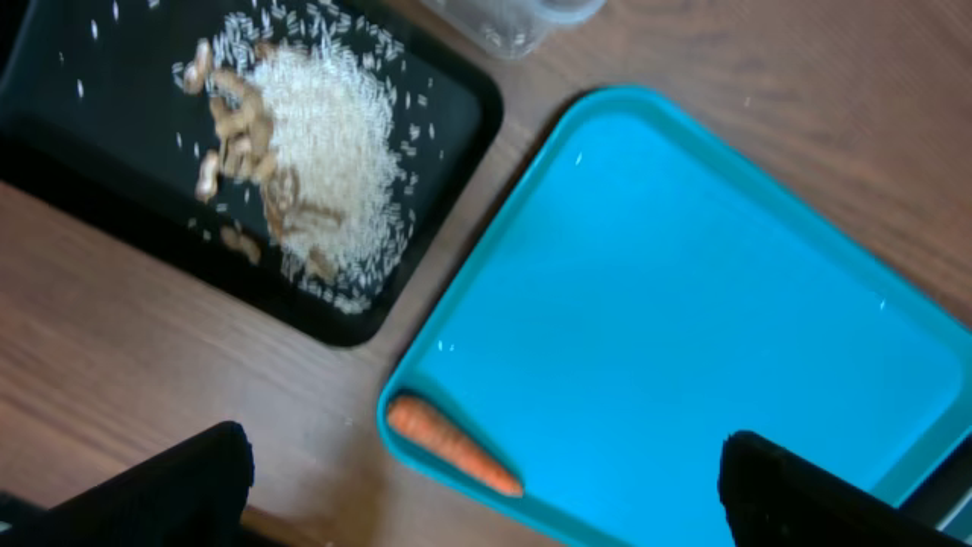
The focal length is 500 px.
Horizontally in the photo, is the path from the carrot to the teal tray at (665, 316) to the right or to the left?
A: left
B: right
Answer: B
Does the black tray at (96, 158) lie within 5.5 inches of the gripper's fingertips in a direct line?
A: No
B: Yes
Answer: A
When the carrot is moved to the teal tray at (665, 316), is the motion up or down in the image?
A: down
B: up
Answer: B
